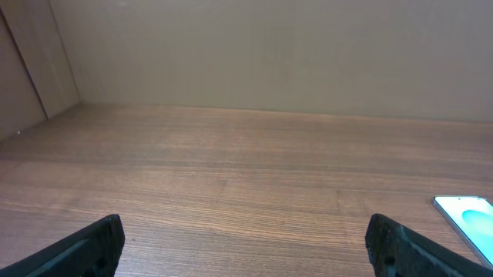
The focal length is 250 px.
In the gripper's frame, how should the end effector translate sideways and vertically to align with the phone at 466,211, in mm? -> You'd move 289mm to the right and 156mm down.
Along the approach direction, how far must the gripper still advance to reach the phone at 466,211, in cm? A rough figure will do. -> About 18cm along the axis.
